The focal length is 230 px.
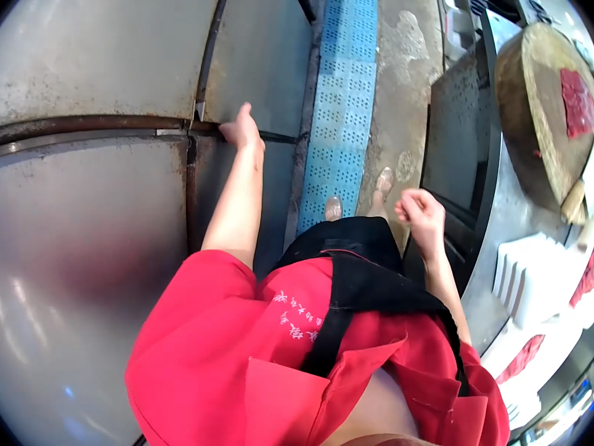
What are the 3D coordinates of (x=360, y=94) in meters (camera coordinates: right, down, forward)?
(0.322, -0.650, 0.996)

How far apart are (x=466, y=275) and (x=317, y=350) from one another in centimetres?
42.6

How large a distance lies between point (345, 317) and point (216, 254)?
0.169m

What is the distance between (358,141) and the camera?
1066 millimetres

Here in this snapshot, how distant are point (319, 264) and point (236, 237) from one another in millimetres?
141

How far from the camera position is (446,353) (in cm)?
16.2

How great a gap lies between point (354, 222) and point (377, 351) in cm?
58.8

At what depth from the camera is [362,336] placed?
184 mm

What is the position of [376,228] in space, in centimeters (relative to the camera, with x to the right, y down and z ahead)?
(25.5, 1.7, 70.9)

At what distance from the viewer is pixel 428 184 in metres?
0.830

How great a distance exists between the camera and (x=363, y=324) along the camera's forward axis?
193 mm

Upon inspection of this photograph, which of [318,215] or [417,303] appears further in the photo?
[318,215]

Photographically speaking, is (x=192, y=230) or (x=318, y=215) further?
(x=318, y=215)

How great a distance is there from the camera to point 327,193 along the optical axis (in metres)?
1.196

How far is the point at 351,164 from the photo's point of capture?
3.683ft

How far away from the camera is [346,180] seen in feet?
3.798

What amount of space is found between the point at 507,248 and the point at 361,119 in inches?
36.37

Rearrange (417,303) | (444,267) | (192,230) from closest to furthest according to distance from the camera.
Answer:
(417,303), (444,267), (192,230)

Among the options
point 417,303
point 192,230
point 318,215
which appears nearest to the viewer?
point 417,303

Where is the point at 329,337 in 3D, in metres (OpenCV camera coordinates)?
(0.027, 0.096, 0.174)

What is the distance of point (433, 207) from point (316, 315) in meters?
0.266

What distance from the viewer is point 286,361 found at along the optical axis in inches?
6.10
